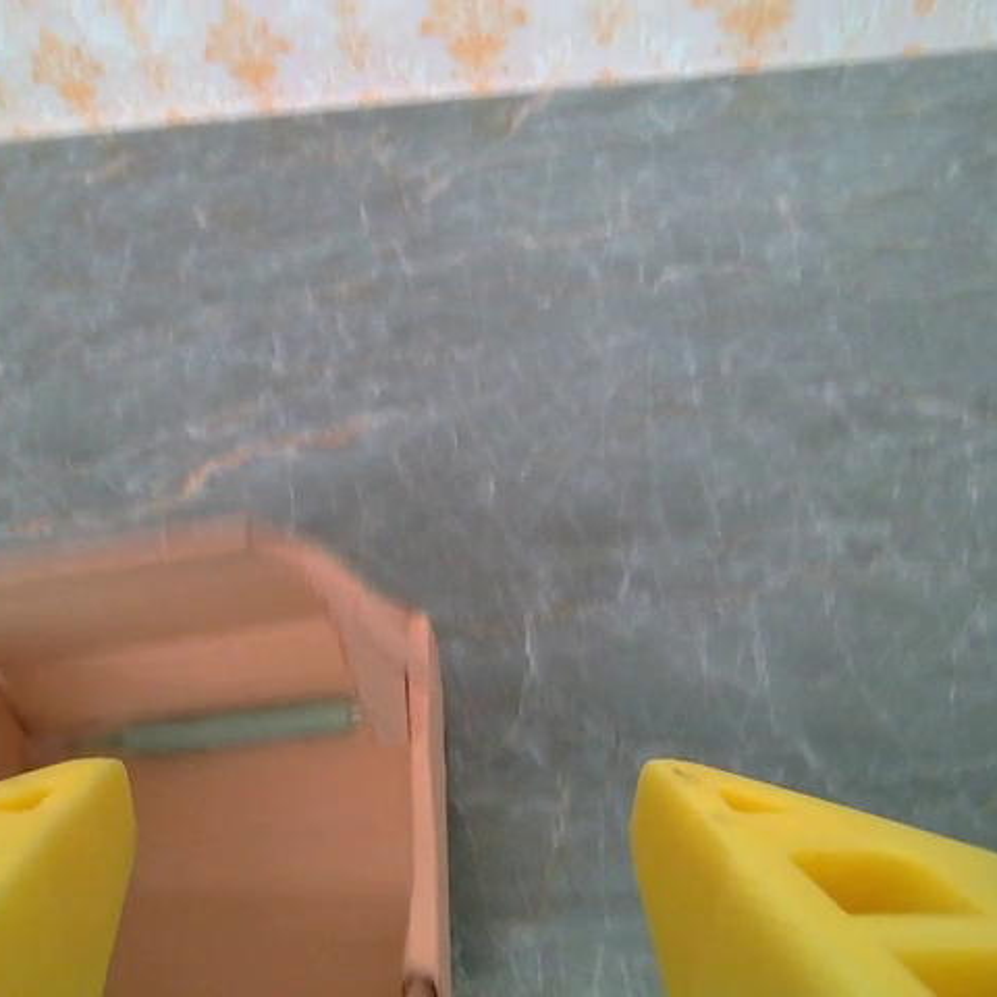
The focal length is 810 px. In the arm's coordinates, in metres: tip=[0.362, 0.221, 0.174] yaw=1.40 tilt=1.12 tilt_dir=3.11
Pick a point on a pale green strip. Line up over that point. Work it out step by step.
Pale green strip: at (229, 723)
Where the gripper would land: (546, 967)
Error right in the picture ≈ -0.095 m
Error up in the picture ≈ 0.073 m
Picture right, in the arm's axes = (cos(yaw), sin(yaw)) = (cos(1.40), sin(1.40)) = (0.170, 0.985)
Picture up, in the arm's axes = (-sin(yaw), cos(yaw)) = (-0.985, 0.170)
Move = error right · picture right + error up · picture up = -0.095 · (0.170, 0.985) + 0.073 · (-0.985, 0.170) = (-0.088, -0.081) m
Target = tip + move = (0.362, 0.221) + (-0.088, -0.081) = (0.274, 0.140) m
Distance to move = √((-0.088)² + (-0.081)²) = 0.120 m
Already lined up (within 0.02 m)? 0.120 ≥ 0.02, so no
